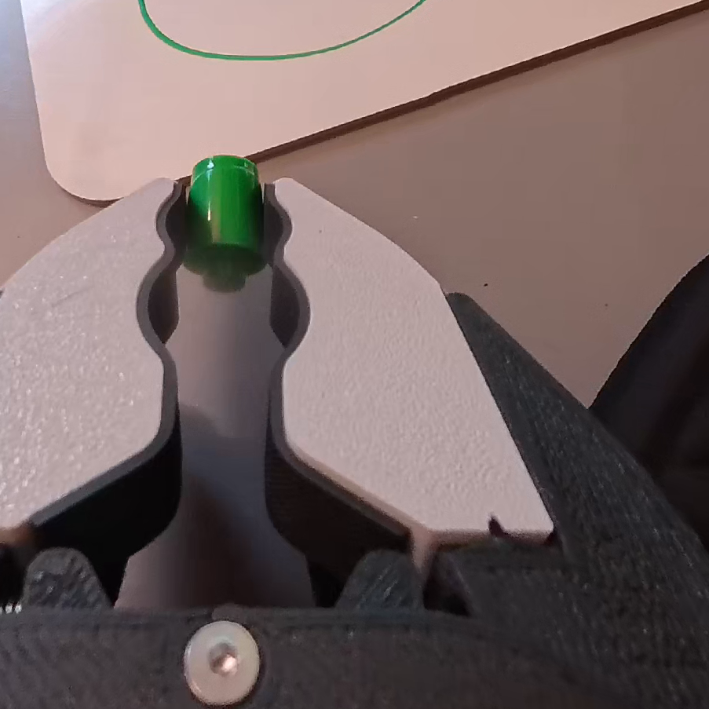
Guess how far the point at x=357, y=547 is from the lens. Answer in a sentence.
In this image, the depth of the point at x=357, y=547 is roughly 7.6cm.
Guess how far the point at x=378, y=350 is from the lens. Answer in a sentence.
In this image, the depth of the point at x=378, y=350 is roughly 8.9cm.
Guess how far the point at x=571, y=84 is from the lens. Answer in a sentence.
In this image, the depth of the point at x=571, y=84 is roughly 17.2cm.
Guess how far the point at x=198, y=567 is from the lens. Answer in a sentence.
In this image, the depth of the point at x=198, y=567 is roughly 14.4cm.
